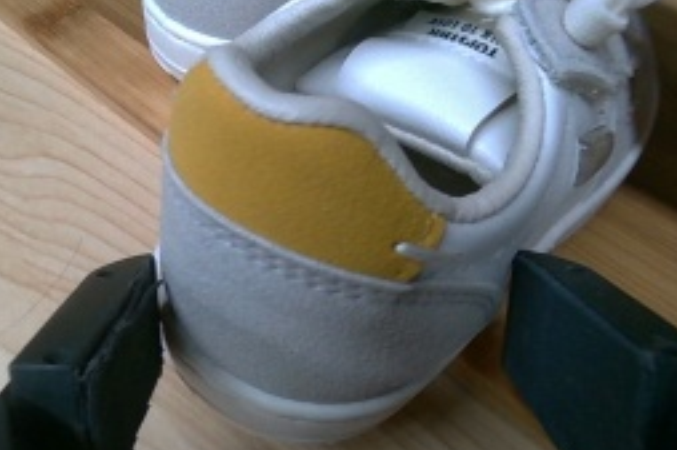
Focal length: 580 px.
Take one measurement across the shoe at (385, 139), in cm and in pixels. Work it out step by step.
Actual span ~ 5.3 cm
Endpoints: (263, 22), (511, 260)
Span in pixels = sqrt((511 - 263)**2 + (260 - 22)**2) = 344 px
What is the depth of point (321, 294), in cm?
7.6
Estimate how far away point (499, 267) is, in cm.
8.8
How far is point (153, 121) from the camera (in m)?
0.175
